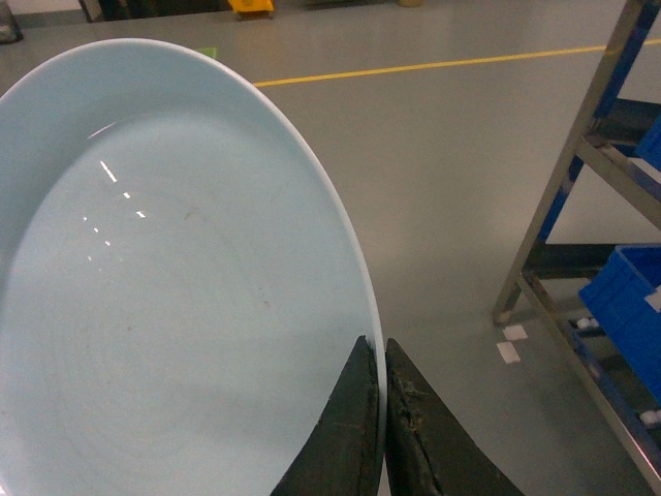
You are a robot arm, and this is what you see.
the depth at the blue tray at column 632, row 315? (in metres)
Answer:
Looks like 0.939m.
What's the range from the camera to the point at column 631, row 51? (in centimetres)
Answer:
I'd estimate 74.2cm.
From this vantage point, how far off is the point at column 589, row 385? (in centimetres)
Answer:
Approximately 93.8cm.
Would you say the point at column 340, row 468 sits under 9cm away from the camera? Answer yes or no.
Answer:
yes
